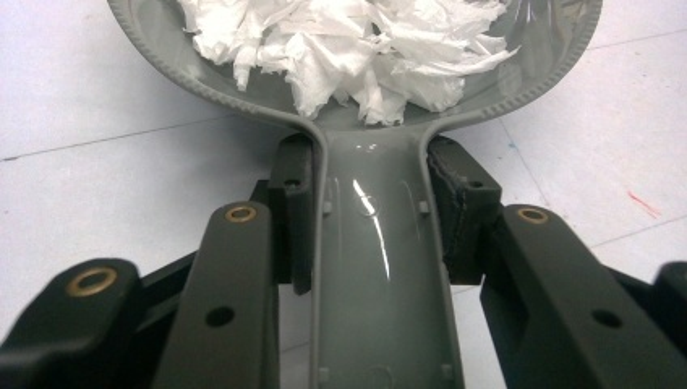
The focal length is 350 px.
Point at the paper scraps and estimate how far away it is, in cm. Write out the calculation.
Position in the image: (349, 49)
Opposite edges: (214, 62), (503, 62)
Span in pixels = 503 − 214 = 289 px
Real span ≈ 9.1 cm
Distance from the camera = focal length × real span ÷ span in pixels = 350 × 9.1 ÷ 289 = 11.0 cm
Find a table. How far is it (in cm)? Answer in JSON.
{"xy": [644, 203], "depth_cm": 14.4}
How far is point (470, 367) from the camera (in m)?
0.113
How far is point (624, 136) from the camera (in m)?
0.158
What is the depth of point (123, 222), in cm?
12.1
